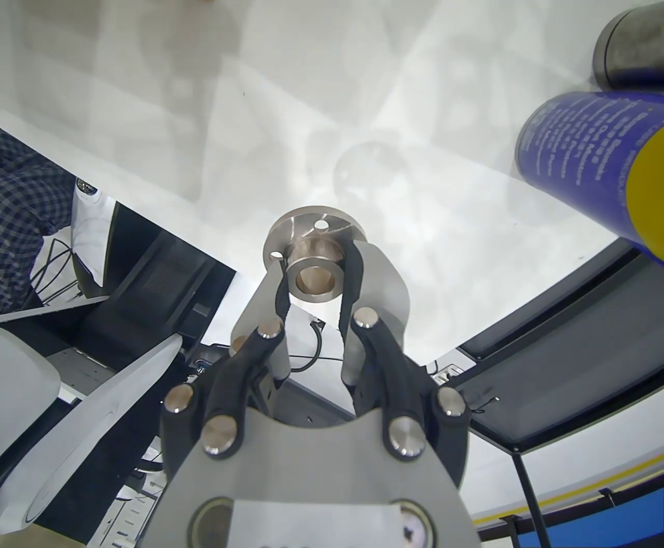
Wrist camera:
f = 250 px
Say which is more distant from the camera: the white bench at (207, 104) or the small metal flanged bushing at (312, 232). the white bench
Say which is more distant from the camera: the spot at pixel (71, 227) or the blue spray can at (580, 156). the spot at pixel (71, 227)
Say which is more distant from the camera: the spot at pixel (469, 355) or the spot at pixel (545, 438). the spot at pixel (469, 355)
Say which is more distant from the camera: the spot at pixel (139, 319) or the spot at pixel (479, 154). the spot at pixel (139, 319)
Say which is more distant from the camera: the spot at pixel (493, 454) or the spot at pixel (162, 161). the spot at pixel (493, 454)
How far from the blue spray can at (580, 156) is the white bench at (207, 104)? 0.241 metres
